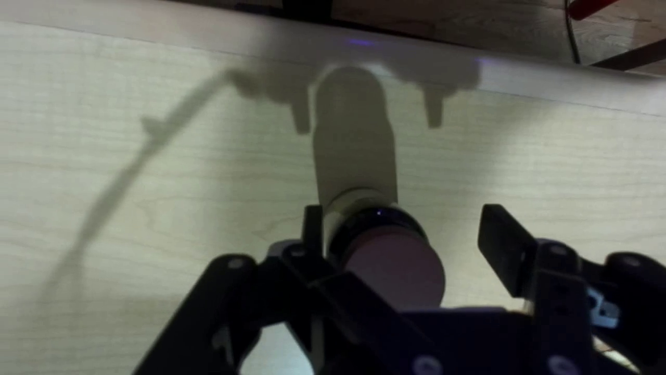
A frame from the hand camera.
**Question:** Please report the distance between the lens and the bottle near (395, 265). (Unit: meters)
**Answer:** Depth: 0.13 meters.

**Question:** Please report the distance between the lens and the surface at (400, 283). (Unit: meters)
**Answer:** Depth: 0.13 meters.

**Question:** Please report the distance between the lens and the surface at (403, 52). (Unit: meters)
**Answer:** Depth: 0.22 meters.

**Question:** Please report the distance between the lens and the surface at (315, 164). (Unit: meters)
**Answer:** Depth: 0.22 meters.

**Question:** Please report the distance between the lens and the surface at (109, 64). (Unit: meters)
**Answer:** Depth: 0.21 meters.

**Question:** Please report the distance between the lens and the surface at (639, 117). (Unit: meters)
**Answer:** Depth: 0.23 meters.

